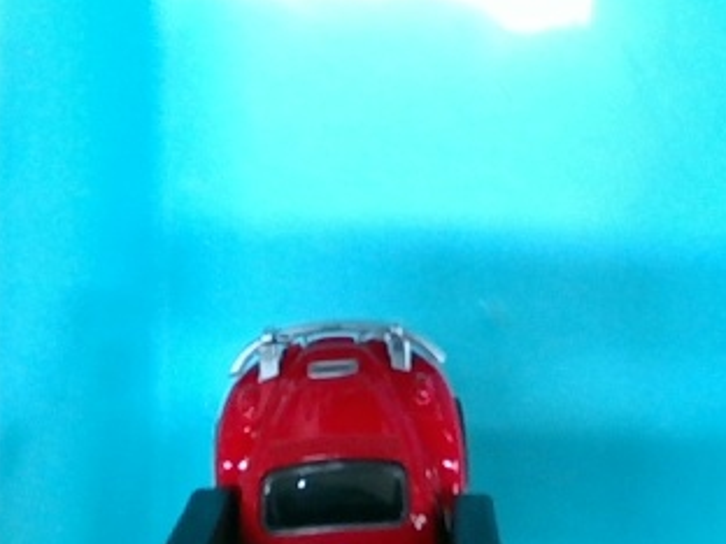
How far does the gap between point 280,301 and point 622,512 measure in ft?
0.436

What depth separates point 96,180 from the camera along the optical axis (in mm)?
249

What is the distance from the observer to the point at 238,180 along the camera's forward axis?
0.954ft

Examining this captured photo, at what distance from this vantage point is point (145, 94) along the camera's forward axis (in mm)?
278

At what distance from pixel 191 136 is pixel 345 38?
5.8 cm

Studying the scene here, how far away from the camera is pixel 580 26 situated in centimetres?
27.3

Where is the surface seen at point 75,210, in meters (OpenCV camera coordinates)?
(-0.075, -0.016, 0.238)

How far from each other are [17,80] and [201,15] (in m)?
0.091

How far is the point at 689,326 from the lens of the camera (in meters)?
0.287

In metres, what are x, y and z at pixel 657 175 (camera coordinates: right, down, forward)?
(0.093, -0.031, 0.279)

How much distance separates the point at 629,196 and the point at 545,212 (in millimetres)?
27

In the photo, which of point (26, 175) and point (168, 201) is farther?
point (168, 201)

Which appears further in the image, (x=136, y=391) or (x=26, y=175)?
(x=136, y=391)

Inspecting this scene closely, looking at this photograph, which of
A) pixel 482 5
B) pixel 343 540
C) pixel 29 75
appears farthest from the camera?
pixel 482 5

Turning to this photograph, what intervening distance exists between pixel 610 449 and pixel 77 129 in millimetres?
192

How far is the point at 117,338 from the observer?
27.1 cm

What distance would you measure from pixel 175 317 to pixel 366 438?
16.2 centimetres

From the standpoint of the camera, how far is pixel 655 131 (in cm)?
27.7

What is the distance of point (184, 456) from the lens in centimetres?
30.8

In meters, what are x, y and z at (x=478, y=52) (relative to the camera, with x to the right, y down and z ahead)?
(0.036, -0.069, 0.278)

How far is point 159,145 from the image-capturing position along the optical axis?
289mm

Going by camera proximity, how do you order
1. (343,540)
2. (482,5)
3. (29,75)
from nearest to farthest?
(343,540) → (29,75) → (482,5)

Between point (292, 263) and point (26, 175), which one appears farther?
point (292, 263)
